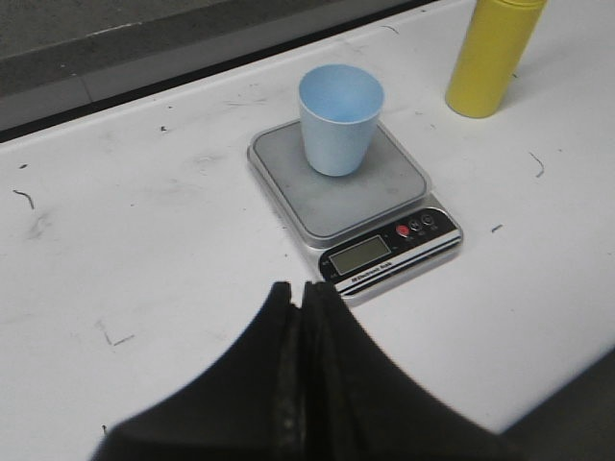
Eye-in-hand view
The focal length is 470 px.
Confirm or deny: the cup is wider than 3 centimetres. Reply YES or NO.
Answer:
YES
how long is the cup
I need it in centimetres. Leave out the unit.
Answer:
10.0
